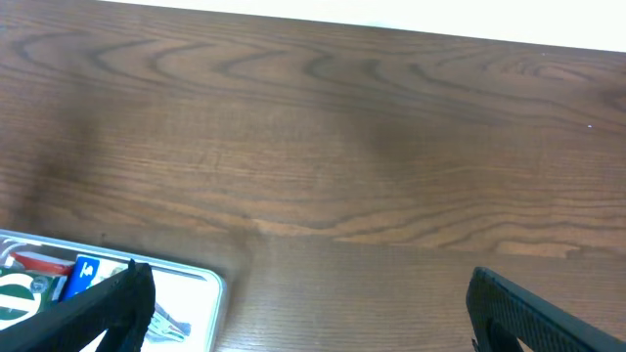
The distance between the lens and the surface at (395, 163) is 0.458 metres.
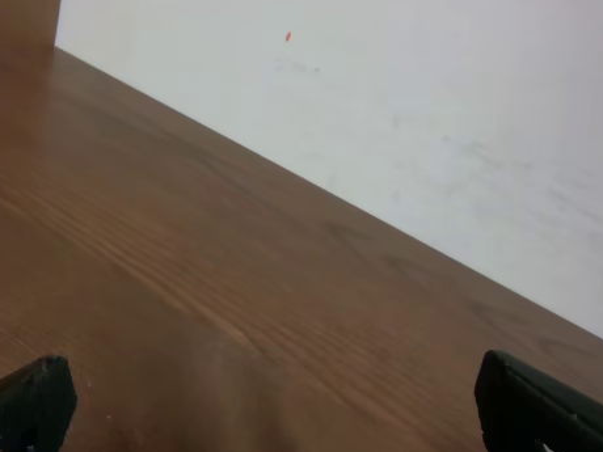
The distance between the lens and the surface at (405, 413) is 0.331 metres.
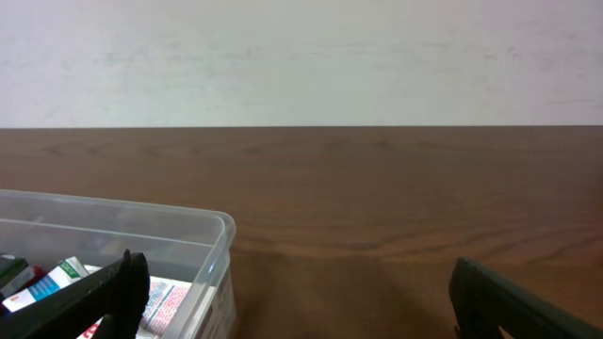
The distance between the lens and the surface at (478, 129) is 0.576 metres.
